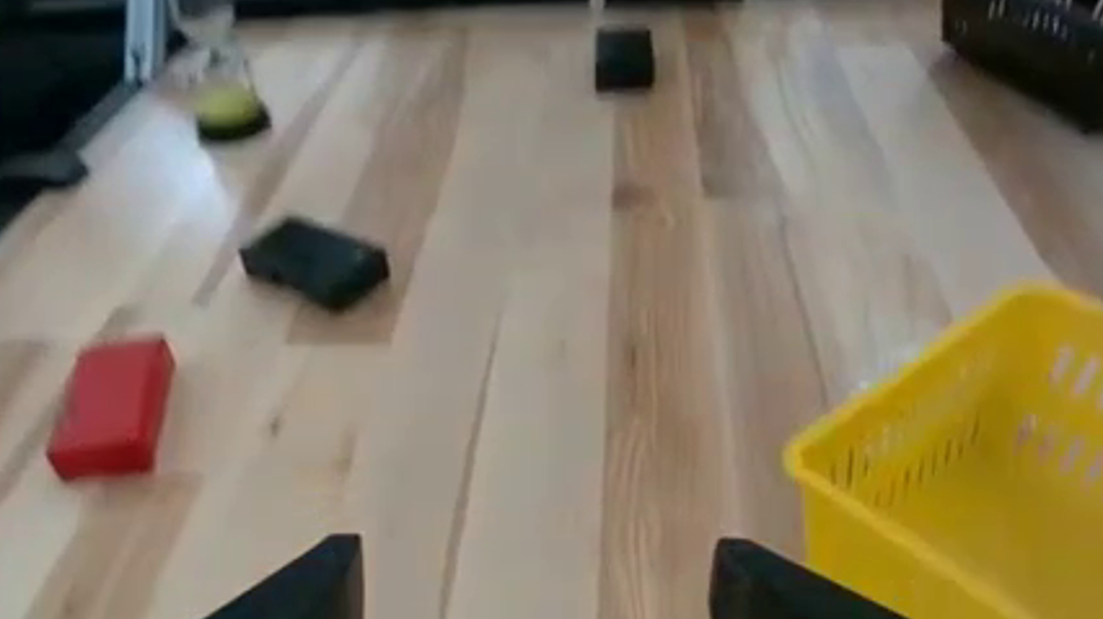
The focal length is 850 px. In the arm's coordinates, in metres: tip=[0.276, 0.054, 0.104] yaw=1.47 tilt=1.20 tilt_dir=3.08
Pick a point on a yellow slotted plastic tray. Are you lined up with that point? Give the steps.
Yellow slotted plastic tray: at (1042, 485)
Where the gripper would land if it went straight down: below the picture
Error right in the picture ≈ 0.156 m
Error up in the picture ≈ 0.110 m
Picture right, in the arm's axes = (cos(yaw), sin(yaw)) = (cos(1.47), sin(1.47)) = (0.101, 0.995)
Picture up, in the arm's axes = (-sin(yaw), cos(yaw)) = (-0.995, 0.101)
Move = error right * picture right + error up * picture up = 0.156 * (0.101, 0.995) + 0.110 * (-0.995, 0.101) = (-0.094, 0.166) m
Goal = tip + move = (0.276, 0.054) + (-0.094, 0.166) = (0.182, 0.220) m
Length of the move = sqrt((-0.094)^2 + 0.166^2) = 0.191 m
Lined up (within 0.02 m)? 0.191 >= 0.02, so no
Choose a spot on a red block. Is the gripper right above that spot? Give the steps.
Red block: at (104, 441)
Where the gripper would land if it went straight down: below the picture
Error right in the picture ≈ -0.147 m
Error up in the picture ≈ 0.148 m
Picture right, in the arm's axes = (cos(yaw), sin(yaw)) = (cos(1.47), sin(1.47)) = (0.101, 0.995)
Picture up, in the arm's axes = (-sin(yaw), cos(yaw)) = (-0.995, 0.101)
Move = error right * picture right + error up * picture up = -0.147 * (0.101, 0.995) + 0.148 * (-0.995, 0.101) = (-0.162, -0.131) m
Goal = tip + move = (0.276, 0.054) + (-0.162, -0.131) = (0.114, -0.077) m
Length of the move = sqrt((-0.162)^2 + (-0.131)^2) = 0.208 m
Lined up (within 0.02 m)? 0.208 >= 0.02, so no
